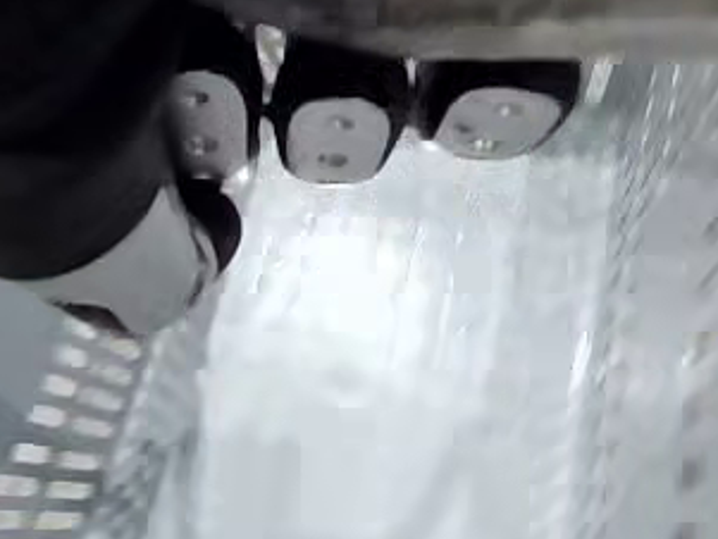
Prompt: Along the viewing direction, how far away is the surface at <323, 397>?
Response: roughly 35.7 cm

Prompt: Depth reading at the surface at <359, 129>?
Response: roughly 9.7 cm

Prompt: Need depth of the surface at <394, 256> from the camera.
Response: roughly 40.1 cm

